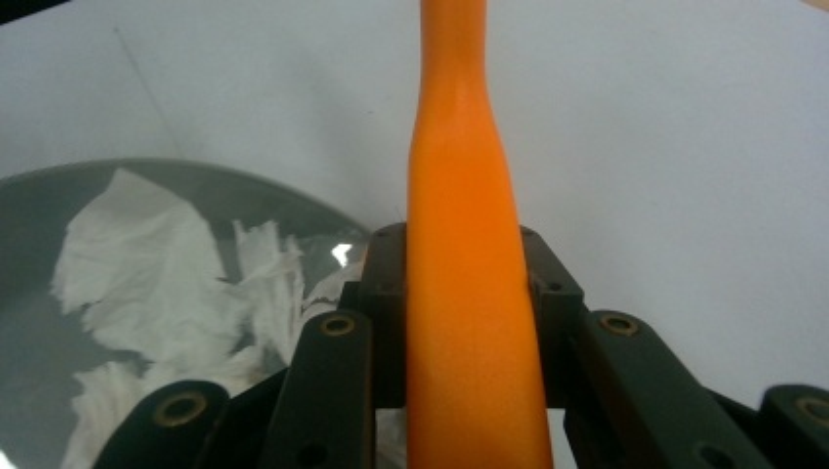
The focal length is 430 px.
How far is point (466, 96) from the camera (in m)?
0.10
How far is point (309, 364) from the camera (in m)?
0.06
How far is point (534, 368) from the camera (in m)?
0.07
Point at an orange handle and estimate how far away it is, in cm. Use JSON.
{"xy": [474, 376], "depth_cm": 7.0}
